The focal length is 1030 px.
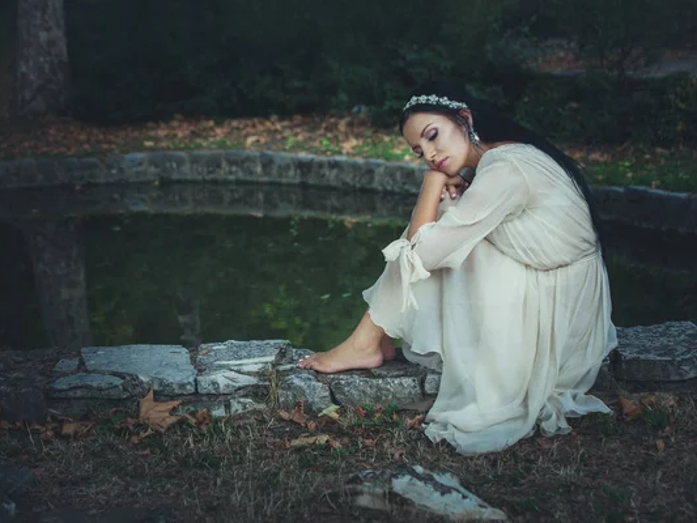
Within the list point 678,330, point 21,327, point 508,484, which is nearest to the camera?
point 508,484

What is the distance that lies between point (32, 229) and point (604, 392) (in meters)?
6.49

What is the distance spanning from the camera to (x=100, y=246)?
29.3ft

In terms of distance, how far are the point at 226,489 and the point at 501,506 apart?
996 mm

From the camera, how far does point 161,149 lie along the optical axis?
39.9 feet

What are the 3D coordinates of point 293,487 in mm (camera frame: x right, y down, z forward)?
(-199, 816, 3726)

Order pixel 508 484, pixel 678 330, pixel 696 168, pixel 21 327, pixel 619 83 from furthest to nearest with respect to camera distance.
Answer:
pixel 619 83 → pixel 696 168 → pixel 21 327 → pixel 678 330 → pixel 508 484

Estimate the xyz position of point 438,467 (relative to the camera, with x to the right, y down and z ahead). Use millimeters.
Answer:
(345, 789, 3950)

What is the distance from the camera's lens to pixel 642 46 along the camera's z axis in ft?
37.4

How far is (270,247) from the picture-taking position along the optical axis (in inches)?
343

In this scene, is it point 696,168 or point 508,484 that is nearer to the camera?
point 508,484

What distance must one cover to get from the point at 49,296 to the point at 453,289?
4.21 m

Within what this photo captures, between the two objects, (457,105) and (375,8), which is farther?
(375,8)

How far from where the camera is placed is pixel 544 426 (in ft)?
13.7

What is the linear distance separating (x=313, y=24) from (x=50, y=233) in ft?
19.7

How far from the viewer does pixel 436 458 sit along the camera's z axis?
404cm

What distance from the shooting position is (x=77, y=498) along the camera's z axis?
378 centimetres

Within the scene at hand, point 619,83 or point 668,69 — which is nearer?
point 619,83

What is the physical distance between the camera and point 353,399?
4.56 meters

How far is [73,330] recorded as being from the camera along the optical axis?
6865 millimetres

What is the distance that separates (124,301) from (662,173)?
505 centimetres

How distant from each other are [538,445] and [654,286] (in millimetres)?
3560

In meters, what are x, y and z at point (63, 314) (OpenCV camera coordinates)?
(-1.99, 0.37, 7.18)
